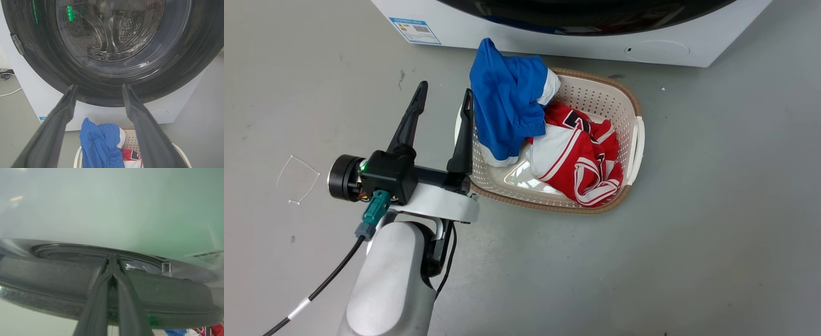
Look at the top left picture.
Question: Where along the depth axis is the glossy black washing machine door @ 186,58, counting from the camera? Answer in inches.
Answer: 12.2

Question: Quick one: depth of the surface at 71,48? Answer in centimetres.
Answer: 30.0

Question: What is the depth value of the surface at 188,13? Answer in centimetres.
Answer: 27.4

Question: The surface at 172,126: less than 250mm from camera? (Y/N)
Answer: N.

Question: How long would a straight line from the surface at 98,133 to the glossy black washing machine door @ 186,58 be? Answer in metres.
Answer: 0.338

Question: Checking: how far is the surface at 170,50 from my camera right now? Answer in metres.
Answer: 0.325

